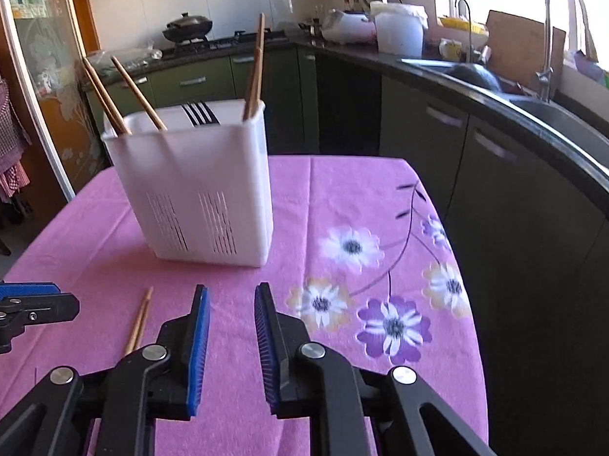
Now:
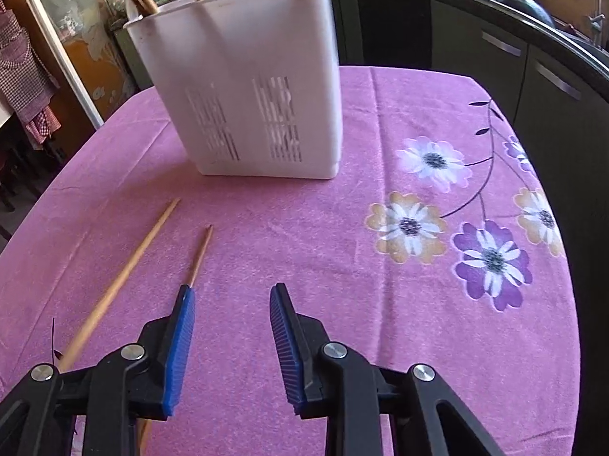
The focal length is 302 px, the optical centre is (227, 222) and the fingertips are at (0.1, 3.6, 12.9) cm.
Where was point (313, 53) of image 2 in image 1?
[244, 177]
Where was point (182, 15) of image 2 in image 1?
[147, 140]
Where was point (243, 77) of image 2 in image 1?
[191, 190]
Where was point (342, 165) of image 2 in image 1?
[271, 255]
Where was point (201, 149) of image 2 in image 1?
[157, 239]
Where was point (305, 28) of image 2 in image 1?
[238, 159]
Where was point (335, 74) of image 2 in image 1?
[263, 191]
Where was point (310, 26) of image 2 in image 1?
[242, 158]
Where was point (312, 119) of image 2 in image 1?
[244, 224]
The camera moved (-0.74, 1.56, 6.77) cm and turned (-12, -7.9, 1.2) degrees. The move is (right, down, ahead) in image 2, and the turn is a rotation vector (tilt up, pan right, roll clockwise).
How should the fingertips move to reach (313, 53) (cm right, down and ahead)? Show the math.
In image 1: (244, 177)
Lens distortion: too large to triangulate
Depth ≈ 15.5 cm
Right of the camera ≈ 5.2 cm
Down from the camera ≈ -10.2 cm
From the fingertips = (right, down, depth) - fingertips = (5.2, -10.2, 15.5) - (0.1, 3.6, 12.9) = (5.1, -13.8, 2.6) cm
Is that point where the fingertips would close? no
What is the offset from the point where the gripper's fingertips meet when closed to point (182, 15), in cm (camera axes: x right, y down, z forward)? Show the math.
In image 1: (147, 140)
Lens distortion: too large to triangulate
Depth ≈ 15.6 cm
Right of the camera ≈ -2.8 cm
Down from the camera ≈ -13.0 cm
From the fingertips = (right, down, depth) - fingertips = (-2.8, -13.0, 15.6) - (0.1, 3.6, 12.9) = (-2.9, -16.6, 2.7) cm
Is that point where the fingertips would close? no
